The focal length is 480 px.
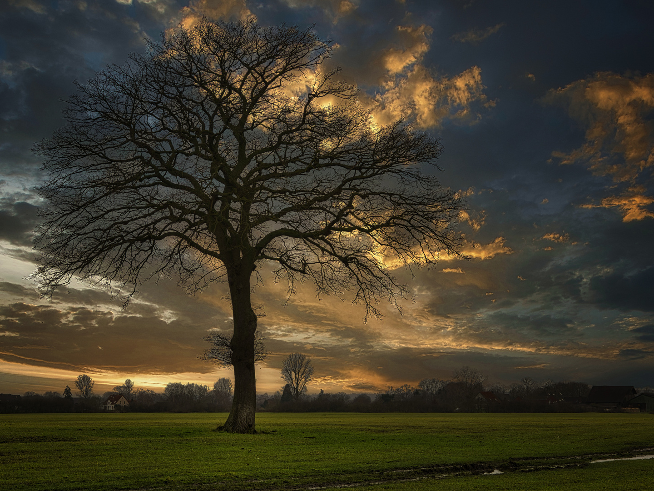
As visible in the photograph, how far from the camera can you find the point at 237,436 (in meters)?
17.1

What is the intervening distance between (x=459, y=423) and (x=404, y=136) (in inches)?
973

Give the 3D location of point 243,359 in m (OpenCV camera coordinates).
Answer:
(-3.31, 4.50, 18.71)

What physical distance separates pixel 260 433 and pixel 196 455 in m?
6.90

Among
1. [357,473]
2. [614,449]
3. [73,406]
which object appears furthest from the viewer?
[73,406]

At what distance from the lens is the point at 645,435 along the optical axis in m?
24.2

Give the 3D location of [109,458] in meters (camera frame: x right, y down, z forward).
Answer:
(-5.35, 5.23, 11.64)

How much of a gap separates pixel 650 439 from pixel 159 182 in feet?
80.9

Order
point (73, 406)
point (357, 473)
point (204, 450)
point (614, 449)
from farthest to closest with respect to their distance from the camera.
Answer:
1. point (73, 406)
2. point (614, 449)
3. point (204, 450)
4. point (357, 473)

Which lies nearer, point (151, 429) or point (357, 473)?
point (357, 473)

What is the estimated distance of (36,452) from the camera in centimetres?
1240

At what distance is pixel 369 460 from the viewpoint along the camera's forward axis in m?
12.8

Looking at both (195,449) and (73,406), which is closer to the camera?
(195,449)

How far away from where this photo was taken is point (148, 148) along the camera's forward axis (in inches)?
711

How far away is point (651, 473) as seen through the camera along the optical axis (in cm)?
1156

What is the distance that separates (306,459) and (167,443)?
5.38m

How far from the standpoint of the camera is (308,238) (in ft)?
65.1

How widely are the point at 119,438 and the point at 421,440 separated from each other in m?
11.5

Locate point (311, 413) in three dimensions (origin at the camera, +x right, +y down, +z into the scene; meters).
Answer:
(-2.14, 23.42, 66.18)

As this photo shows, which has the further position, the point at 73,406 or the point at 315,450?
the point at 73,406

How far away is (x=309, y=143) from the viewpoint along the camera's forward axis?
1896 centimetres

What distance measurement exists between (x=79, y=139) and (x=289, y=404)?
66.7 meters

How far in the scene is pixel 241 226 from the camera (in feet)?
58.9
